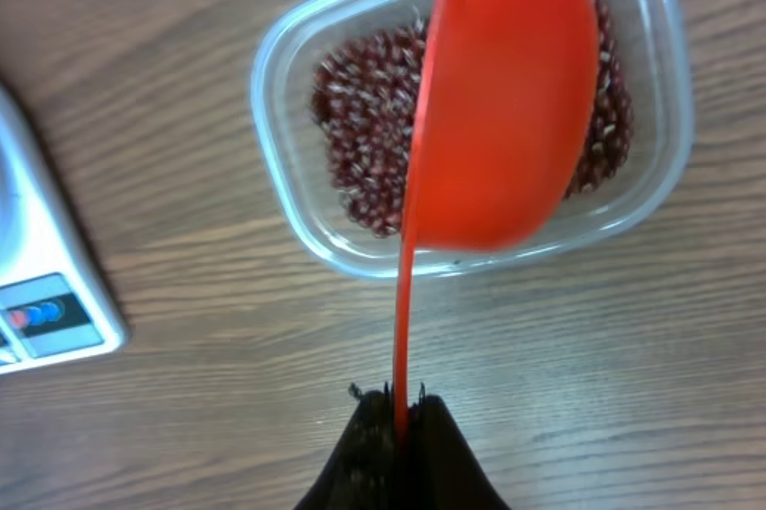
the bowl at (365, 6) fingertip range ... 14.9 cm.
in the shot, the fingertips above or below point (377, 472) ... Above.
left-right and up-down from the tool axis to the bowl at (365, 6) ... 1.9 cm left and 7.7 cm up.
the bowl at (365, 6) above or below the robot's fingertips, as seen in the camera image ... Above.
